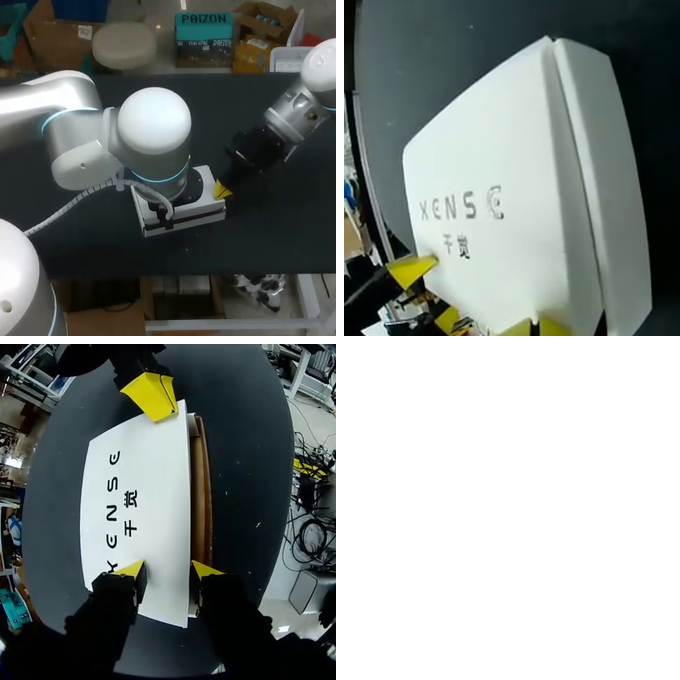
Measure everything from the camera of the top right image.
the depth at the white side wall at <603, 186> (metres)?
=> 0.097 metres
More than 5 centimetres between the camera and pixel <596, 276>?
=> Yes
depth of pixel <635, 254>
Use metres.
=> 0.107 metres
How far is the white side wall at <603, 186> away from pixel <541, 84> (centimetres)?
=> 4.6 centimetres
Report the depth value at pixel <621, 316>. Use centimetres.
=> 9.3 centimetres
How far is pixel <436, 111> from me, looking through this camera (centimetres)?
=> 26.9 centimetres
